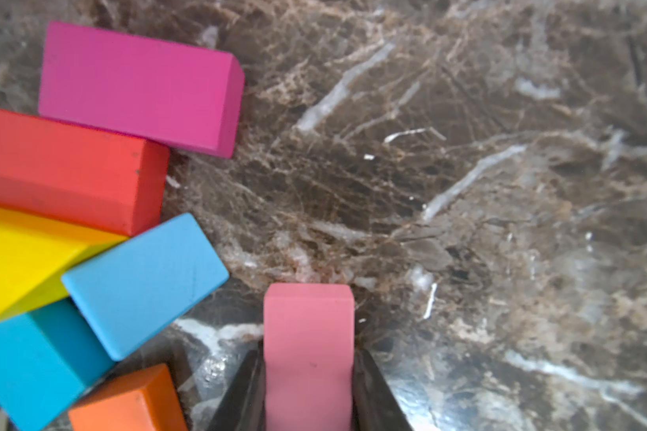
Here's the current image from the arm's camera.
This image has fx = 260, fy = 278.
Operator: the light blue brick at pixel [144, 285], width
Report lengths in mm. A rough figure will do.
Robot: I'd say 27 millimetres.
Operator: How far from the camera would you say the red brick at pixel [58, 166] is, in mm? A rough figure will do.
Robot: The red brick at pixel [58, 166] sits about 82 millimetres away.
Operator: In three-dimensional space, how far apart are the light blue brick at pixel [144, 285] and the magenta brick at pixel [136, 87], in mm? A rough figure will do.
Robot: The distance is about 58 millimetres.
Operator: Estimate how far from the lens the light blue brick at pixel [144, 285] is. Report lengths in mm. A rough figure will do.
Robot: I'd estimate 81 millimetres.
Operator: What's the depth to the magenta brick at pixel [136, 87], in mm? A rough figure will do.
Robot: The depth is 82 millimetres.
